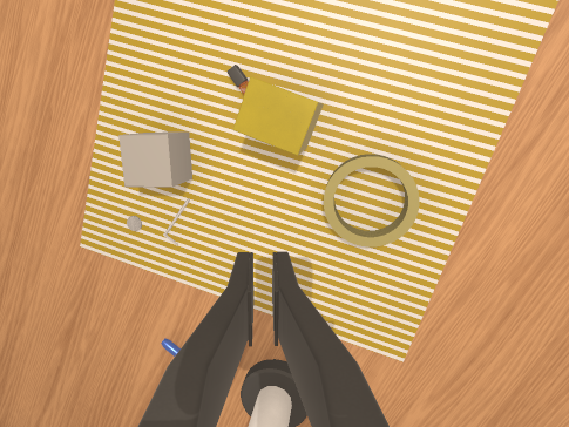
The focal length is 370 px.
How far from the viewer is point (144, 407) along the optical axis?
1.789 ft

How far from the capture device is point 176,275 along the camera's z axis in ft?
1.57

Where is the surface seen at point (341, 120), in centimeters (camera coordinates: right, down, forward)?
(6.1, -10.1, 39.6)

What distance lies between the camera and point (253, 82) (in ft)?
1.07

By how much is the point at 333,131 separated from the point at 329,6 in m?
0.13

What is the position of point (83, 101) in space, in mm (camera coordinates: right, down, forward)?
(-246, -137, 440)

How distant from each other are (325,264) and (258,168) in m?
0.14

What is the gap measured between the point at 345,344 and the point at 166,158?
30.6cm

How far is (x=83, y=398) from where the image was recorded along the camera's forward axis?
56.1 cm

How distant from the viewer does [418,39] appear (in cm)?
36.4

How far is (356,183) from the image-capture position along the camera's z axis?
0.41 meters

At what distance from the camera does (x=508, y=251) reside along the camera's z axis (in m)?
0.41

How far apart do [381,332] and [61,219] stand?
0.44m

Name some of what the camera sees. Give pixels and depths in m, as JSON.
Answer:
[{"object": "block", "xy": [277, 116], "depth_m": 0.330}, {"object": "plug", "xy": [238, 78], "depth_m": 0.390}, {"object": "coin", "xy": [134, 223], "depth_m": 0.467}, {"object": "cube", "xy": [156, 158], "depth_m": 0.382}, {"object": "hex key", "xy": [174, 221], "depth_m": 0.456}]

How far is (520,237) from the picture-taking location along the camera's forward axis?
399 mm
